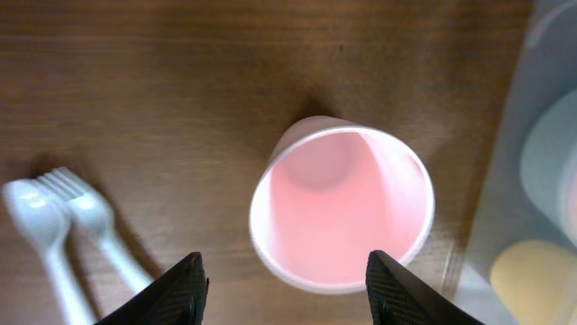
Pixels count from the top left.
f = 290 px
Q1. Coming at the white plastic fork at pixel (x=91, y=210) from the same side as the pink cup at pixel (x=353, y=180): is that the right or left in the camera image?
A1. right

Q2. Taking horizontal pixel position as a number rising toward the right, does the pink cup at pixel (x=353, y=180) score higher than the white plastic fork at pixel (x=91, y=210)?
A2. yes

